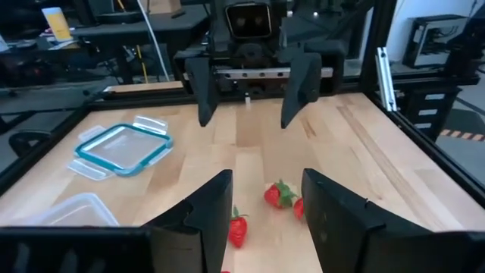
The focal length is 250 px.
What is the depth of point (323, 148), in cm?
44.9
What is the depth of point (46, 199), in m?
0.382
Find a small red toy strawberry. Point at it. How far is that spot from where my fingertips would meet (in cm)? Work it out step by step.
Where the fingertips would meet: pixel (267, 182), depth ≈ 11.0 cm
Small red toy strawberry: pixel (238, 227), depth ≈ 29.3 cm
Forward = object depth − fingertip depth = 29.3 − 11.0 = 18.3 cm
Right of the fingertips ≈ -1.8 cm
Down from the fingertips ≈ 8.7 cm
Distance = √(forward² + right² + down²) = √(18.3² + (-1.8)² + 8.7²) = 20.3 cm
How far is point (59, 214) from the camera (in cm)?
30.0
